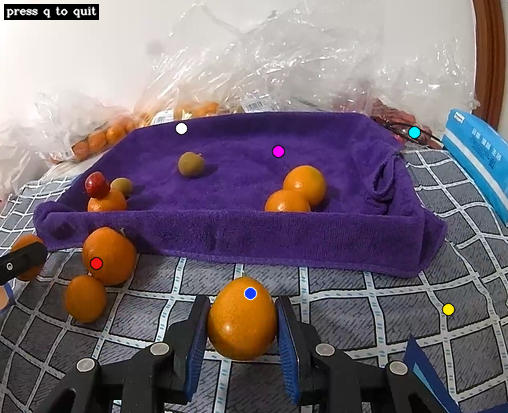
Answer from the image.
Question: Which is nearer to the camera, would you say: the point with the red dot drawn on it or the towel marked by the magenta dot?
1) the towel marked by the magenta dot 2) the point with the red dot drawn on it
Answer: 2

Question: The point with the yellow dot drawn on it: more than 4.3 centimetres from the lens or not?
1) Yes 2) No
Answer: 1

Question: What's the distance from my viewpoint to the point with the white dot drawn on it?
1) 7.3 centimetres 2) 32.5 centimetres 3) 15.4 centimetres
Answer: 2

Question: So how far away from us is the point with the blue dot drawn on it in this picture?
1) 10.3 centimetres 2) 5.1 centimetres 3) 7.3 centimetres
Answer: 1

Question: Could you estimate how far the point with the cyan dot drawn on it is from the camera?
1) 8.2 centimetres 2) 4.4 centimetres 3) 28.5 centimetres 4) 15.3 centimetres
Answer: 3

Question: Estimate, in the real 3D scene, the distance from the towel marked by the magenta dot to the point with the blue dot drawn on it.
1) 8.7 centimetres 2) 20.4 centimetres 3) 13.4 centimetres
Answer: 2

